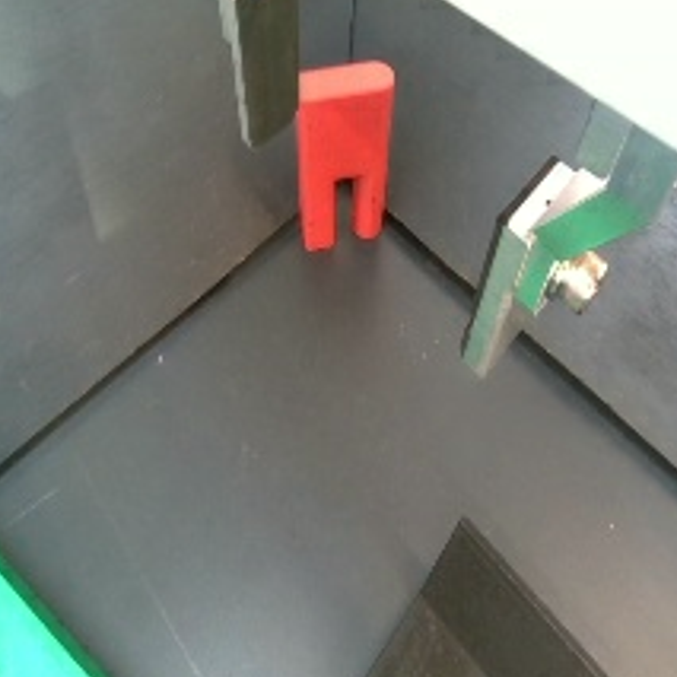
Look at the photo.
which of the spot at pixel column 529, row 236 and the spot at pixel column 516, row 595 does the camera see from farther away
1. the spot at pixel column 516, row 595
2. the spot at pixel column 529, row 236
1.
which of the spot at pixel column 519, row 55 and the spot at pixel column 465, row 649 does the camera see from farther away
1. the spot at pixel column 465, row 649
2. the spot at pixel column 519, row 55
2.
distance camera the spot at pixel column 58, row 532
1. 17 centimeters
2. 47 centimeters
3. 28 centimeters
4. 10 centimeters
3.
What's the distance to the spot at pixel column 77, row 233 from the camera position?
1. 15 centimeters
2. 61 centimeters
3. 31 centimeters
4. 8 centimeters
3.
I want to know how far the spot at pixel column 583, row 389 is from the camera.
1. 32 centimeters
2. 60 centimeters
1.
Let me check the distance from the spot at pixel column 516, row 595 to the spot at pixel column 77, row 233.
1. 17 centimeters
2. 29 centimeters
2.
Give the 3D distance separating the spot at pixel column 519, row 55 and the spot at pixel column 529, row 236.
1. 17 centimeters
2. 48 centimeters
3. 29 centimeters
4. 80 centimeters
3.
